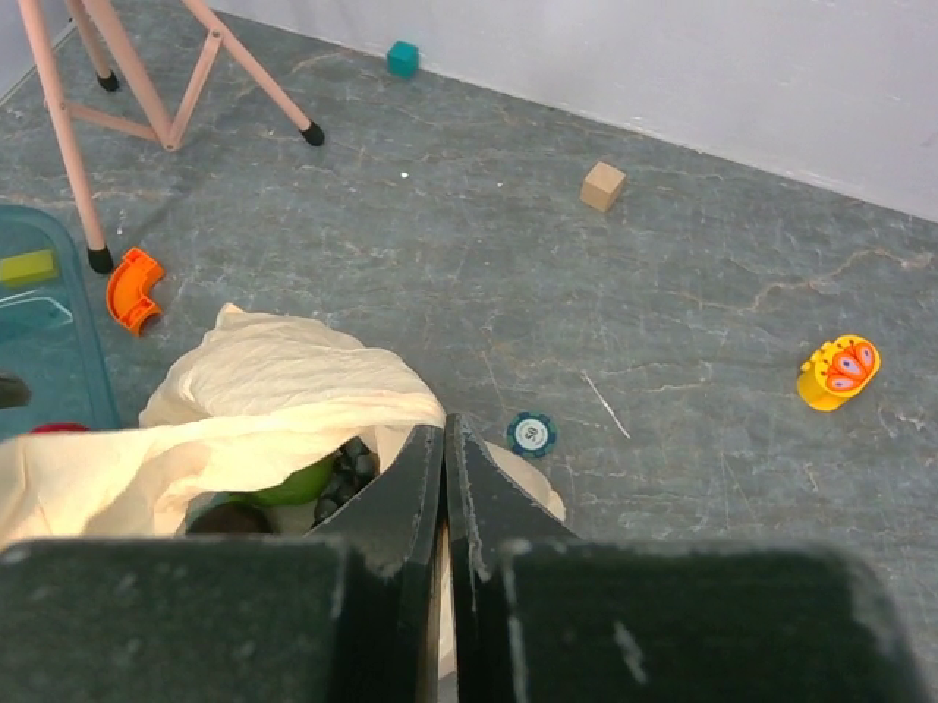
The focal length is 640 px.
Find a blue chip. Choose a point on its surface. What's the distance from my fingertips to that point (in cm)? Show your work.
Where the fingertips would meet: at (446, 426), depth ≈ 14.9 cm
Blue chip: at (529, 432), depth ≈ 52.2 cm
Ahead = object depth - fingertip depth = 52.2 - 14.9 = 37.3 cm
Right of the fingertips ≈ 6.6 cm
Down from the fingertips ≈ 4.8 cm
Straight-line distance = √(ahead² + right² + down²) = √(37.3² + 6.6² + 4.8²) = 38.2 cm
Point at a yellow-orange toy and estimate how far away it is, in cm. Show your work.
Position in the image: (840, 366)
Edge pixels: (807, 402), (868, 341)
Span in the image = √((868 - 807)² + (402 - 341)²) = 86 px
Real span ≈ 7.0 cm
Distance = focal length · real span / span in the image = 640 · 7.0 / 86 = 52.1 cm
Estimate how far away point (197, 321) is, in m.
0.57
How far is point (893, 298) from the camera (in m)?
0.58
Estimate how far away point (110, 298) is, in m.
0.57
